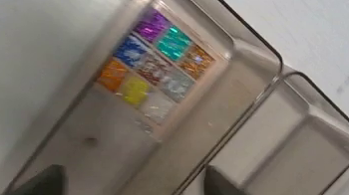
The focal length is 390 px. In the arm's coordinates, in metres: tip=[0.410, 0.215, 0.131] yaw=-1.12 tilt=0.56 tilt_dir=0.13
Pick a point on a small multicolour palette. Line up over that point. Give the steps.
Small multicolour palette: pixel (154, 70)
Spot straight below the gripper: (106, 97)
Error right in the picture ≈ 0.030 m
Error up in the picture ≈ 0.016 m
Picture right, in the arm's axes = (cos(yaw), sin(yaw)) = (cos(-1.12), sin(-1.12)) = (0.436, -0.900)
Picture up, in the arm's axes = (-sin(yaw), cos(yaw)) = (0.900, 0.436)
Move = error right × picture right + error up × picture up = 0.030 × (0.436, -0.900) + 0.016 × (0.900, 0.436) = (0.027, -0.020) m
Goal = tip + move = (0.410, 0.215) + (0.027, -0.020) = (0.437, 0.195) m
Distance to move = √(0.027² + (-0.020)²) = 0.034 m
Lined up before moving (within 0.02 m)? 0.034 ≥ 0.02, so no
